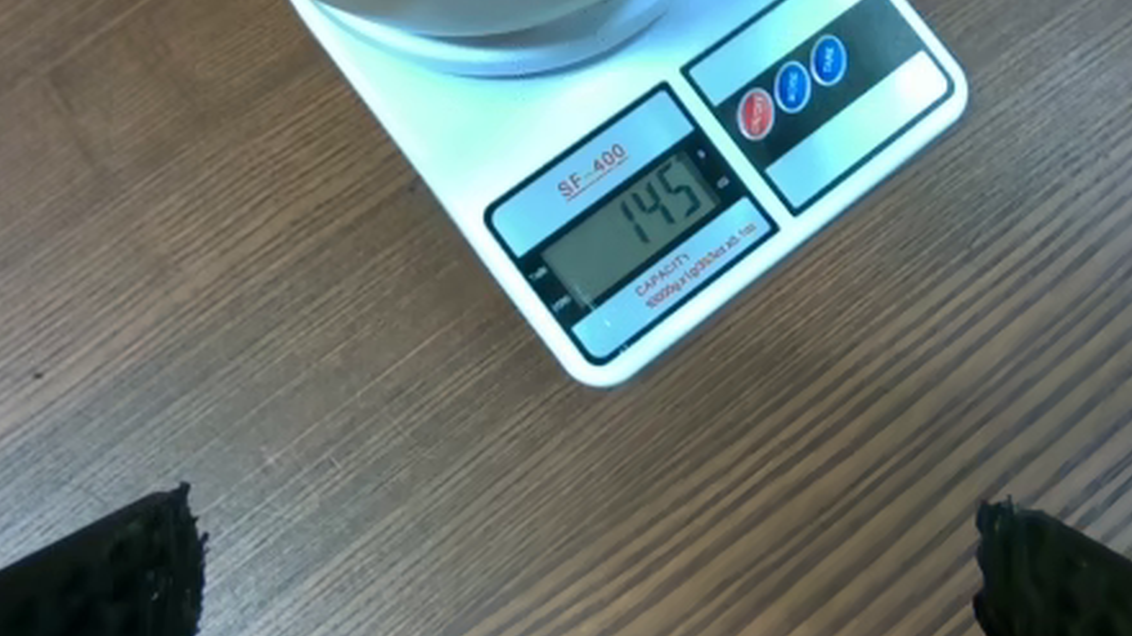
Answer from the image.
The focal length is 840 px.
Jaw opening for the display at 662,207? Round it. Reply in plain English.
Edge to edge, the display at 662,207 spans 2 cm.
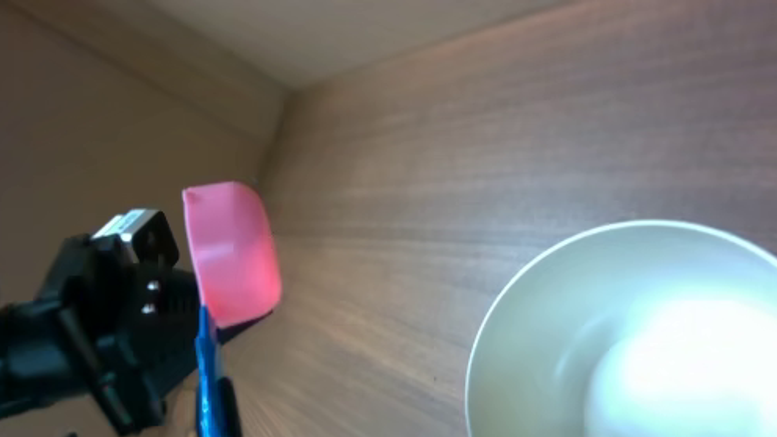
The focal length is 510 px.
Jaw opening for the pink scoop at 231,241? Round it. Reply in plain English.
Edge to edge, the pink scoop at 231,241 spans 4 cm.
